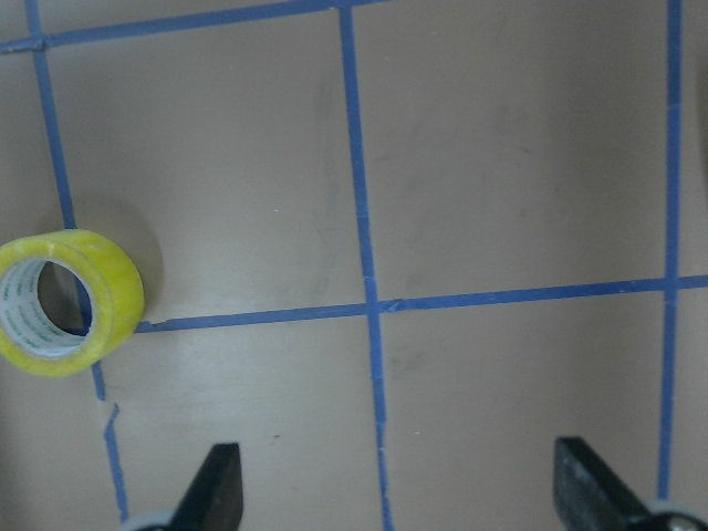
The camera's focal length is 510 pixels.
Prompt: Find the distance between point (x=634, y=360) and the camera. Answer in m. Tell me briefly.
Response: From where the picture was taken, point (x=634, y=360) is about 0.418 metres away.

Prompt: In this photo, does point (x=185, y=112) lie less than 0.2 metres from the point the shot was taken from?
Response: No

